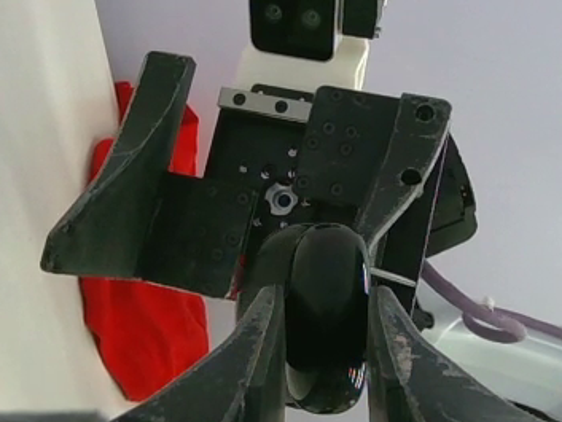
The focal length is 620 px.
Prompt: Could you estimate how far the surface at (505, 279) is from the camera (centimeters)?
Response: 82.3 centimeters

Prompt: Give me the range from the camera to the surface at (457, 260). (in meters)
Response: 0.813 meters

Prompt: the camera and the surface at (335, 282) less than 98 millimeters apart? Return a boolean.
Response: false

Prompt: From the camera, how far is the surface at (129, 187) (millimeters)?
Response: 239 millimeters

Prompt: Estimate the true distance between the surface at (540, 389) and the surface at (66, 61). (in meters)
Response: 0.455 meters

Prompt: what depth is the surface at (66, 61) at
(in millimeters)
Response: 536 millimeters

